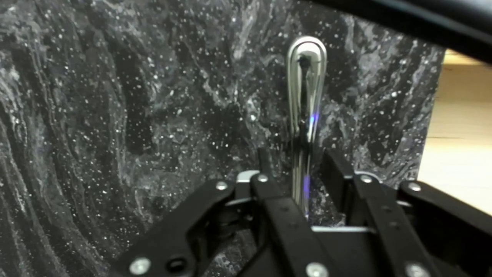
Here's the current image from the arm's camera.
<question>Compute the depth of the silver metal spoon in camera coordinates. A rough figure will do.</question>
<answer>152 mm</answer>
